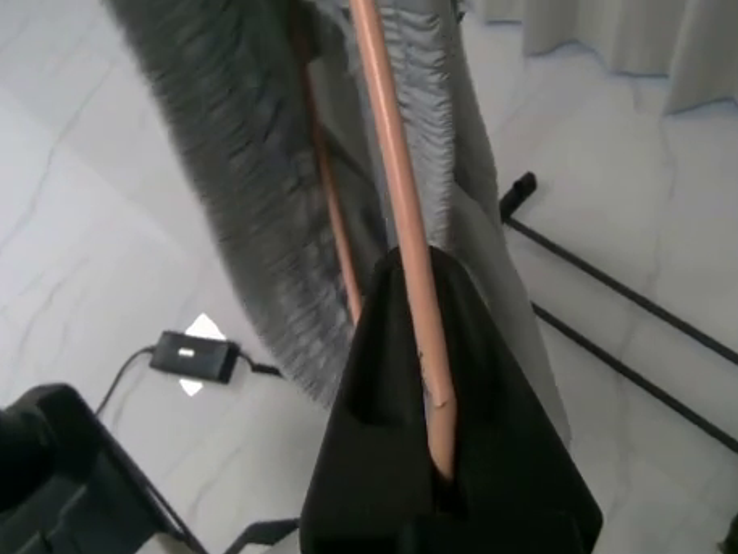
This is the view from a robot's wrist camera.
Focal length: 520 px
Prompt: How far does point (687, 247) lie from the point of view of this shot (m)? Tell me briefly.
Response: Looks like 1.09 meters.

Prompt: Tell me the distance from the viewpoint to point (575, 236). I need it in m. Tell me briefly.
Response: Point (575, 236) sits about 1.17 meters away.

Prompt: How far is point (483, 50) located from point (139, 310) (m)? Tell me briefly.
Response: Looks like 1.21 meters.

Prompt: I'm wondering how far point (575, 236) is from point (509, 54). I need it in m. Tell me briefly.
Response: My estimate is 0.61 meters.

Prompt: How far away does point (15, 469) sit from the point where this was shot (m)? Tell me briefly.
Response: About 0.45 meters.

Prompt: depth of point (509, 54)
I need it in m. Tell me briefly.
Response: Looks like 1.46 meters.

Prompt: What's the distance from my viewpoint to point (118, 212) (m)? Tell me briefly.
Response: About 1.59 meters.

